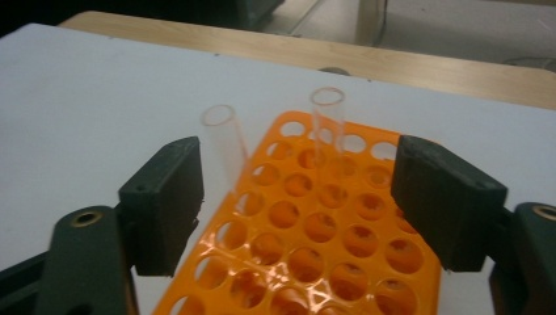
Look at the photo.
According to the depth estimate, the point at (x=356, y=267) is 0.146 m from the camera.
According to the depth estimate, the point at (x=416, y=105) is 0.285 m from the camera.
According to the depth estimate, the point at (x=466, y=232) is 0.071 m from the camera.
